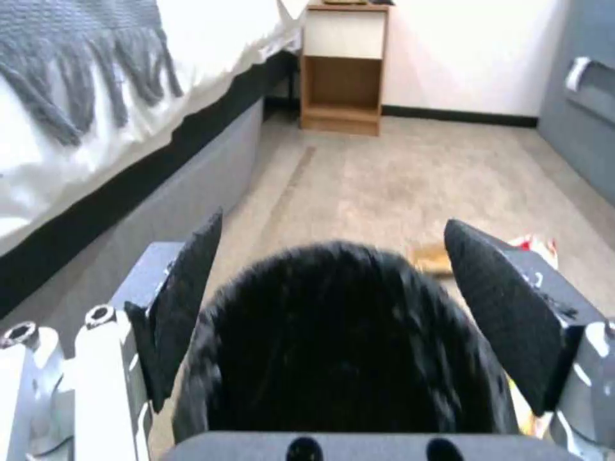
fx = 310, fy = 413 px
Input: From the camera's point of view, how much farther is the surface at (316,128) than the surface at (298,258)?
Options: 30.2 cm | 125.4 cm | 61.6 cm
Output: 125.4 cm
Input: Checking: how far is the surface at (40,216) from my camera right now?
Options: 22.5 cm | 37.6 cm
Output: 37.6 cm
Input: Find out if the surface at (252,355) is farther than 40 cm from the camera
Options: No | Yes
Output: No
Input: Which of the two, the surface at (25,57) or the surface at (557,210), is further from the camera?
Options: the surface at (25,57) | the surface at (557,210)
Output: the surface at (557,210)
